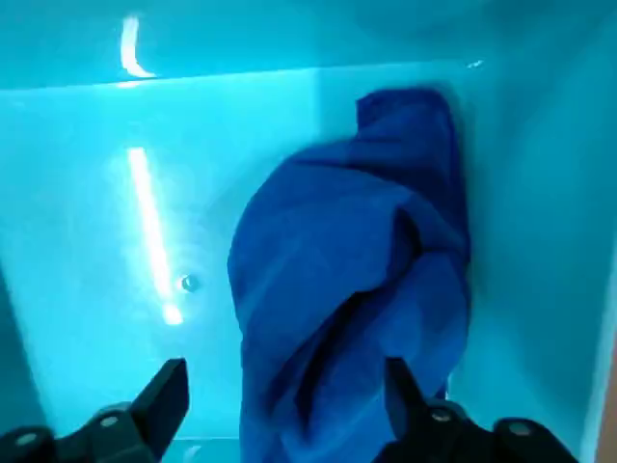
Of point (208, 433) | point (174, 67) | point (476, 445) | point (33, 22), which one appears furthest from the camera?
point (208, 433)

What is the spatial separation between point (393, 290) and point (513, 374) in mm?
61

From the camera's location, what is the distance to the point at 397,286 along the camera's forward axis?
0.158 meters

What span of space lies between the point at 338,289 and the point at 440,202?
7.0 cm

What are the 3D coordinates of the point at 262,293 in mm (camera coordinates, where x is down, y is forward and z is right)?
(24, 149, -19)

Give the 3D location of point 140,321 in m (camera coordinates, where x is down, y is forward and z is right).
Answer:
(0.053, 0.223, -0.102)

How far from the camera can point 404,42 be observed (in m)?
0.153

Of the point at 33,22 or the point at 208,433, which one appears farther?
the point at 208,433

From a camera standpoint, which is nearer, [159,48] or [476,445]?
[476,445]

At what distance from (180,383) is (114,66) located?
0.454 feet

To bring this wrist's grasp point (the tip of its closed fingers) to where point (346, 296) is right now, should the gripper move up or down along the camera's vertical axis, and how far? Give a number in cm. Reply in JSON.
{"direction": "up", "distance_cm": 3.0}

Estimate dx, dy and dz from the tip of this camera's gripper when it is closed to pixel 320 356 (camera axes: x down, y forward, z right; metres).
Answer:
(-0.003, 0.001, 0.013)

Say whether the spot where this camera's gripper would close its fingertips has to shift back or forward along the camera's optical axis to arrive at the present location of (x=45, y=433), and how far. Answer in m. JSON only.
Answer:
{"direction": "back", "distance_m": 0.055}

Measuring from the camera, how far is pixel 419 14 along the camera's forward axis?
12.6 cm

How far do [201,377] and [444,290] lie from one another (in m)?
0.157

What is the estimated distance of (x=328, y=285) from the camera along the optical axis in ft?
0.478

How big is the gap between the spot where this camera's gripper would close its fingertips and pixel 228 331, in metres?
0.077

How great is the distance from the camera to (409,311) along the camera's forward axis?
15.7cm

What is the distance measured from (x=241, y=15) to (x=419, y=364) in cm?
15.1

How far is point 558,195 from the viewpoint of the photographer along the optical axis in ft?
0.405

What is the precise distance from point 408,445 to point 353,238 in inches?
3.08

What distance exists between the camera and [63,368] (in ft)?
0.769

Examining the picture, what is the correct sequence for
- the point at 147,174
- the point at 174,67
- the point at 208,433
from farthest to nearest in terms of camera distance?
1. the point at 208,433
2. the point at 147,174
3. the point at 174,67

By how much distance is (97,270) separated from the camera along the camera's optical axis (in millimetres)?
216

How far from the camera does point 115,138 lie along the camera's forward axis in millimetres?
195

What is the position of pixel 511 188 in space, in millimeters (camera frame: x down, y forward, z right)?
(-18, 151, 82)
